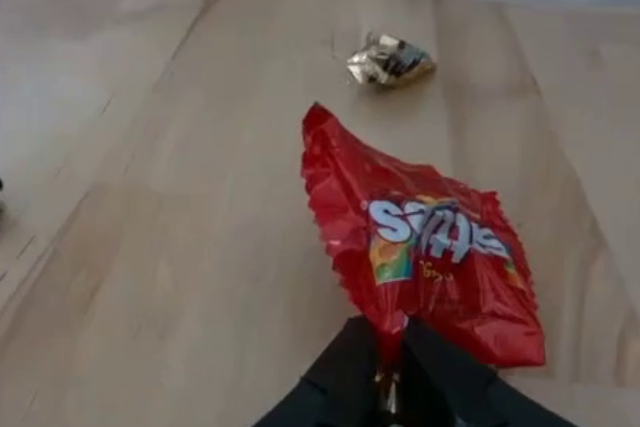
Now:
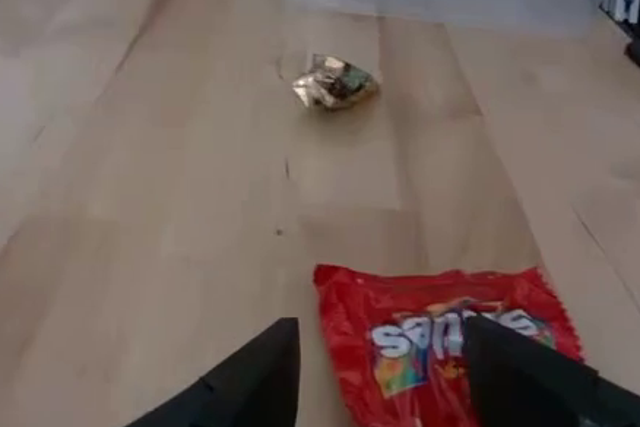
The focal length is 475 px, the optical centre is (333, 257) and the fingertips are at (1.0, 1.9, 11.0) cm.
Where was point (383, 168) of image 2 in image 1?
[437, 145]
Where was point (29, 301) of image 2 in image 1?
[94, 261]
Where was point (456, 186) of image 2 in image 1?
[512, 162]
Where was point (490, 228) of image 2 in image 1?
[547, 204]
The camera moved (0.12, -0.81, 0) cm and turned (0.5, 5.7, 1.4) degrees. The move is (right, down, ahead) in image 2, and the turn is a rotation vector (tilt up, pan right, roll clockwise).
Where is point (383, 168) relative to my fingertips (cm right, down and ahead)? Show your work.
Match in image 1: (437, 145)
Lens distortion: small
Corrected for the turn = (437, 145) rotated by (-0.5, -5.7, -1.4) degrees = (386, 149)
Disparity in y = 149 - 168 = -19 px
Pixels from centre = 149 - 257 = -108 px
Depth = (focal length * move down - pixels from centre * move ahead) / disparity = (475 * (-0.81) - (-108) * 0) / (-19) = (-384.75 - 0) / (-19) = -384.75 / (-19) = 20.2 cm
Right of the camera = (x - centre x) * depth / focal length = (383 - 333) * 20.2 / 475 = 2.1 cm
Down from the camera = (y - centre y) * depth / focal length = (168 - 257) * 20.2 / 475 = -3.8 cm
Offset = (right, down, depth) - fingertips = (2.1, -3.8, 20.2) - (1.0, 1.9, 11.0) = (1.1, -5.7, 9.2) cm
If I closed now, would that point be between the fingertips? no
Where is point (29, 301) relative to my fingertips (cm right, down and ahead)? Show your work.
Match in image 1: (94, 261)
Lens distortion: small
Corrected for the turn = (94, 261) rotated by (-0.5, -5.7, -1.4) degrees = (32, 272)
Disparity in y = 272 - 301 = -29 px
Pixels from centre = 272 - 257 = 15 px
Depth = (focal length * move down - pixels from centre * move ahead) / disparity = (475 * (-0.81) - 15 * 0) / (-29) = (-384.75 - 0) / (-29) = -384.75 / (-29) = 13.3 cm
Right of the camera = (x - centre x) * depth / focal length = (29 - 333) * 13.3 / 475 = -8.5 cm
Down from the camera = (y - centre y) * depth / focal length = (301 - 257) * 13.3 / 475 = 1.2 cm
Offset = (right, down, depth) - fingertips = (-8.5, 1.2, 13.3) - (1.0, 1.9, 11.0) = (-9.5, -0.7, 2.3) cm
If I closed now, would that point be between the fingertips? no
